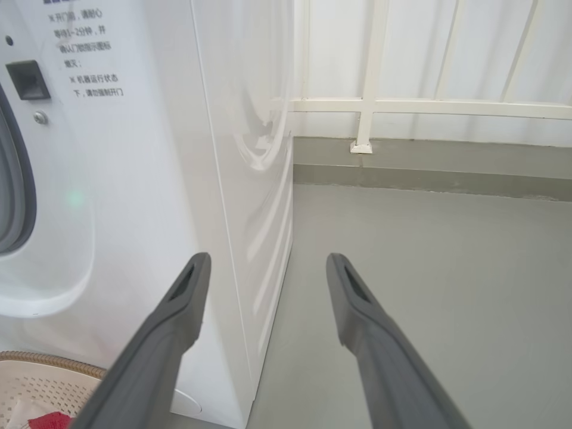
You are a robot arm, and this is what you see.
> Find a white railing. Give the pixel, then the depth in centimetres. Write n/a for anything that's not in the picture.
column 366, row 108, 105.5 cm
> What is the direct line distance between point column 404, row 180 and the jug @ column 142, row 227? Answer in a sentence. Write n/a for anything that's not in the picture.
n/a
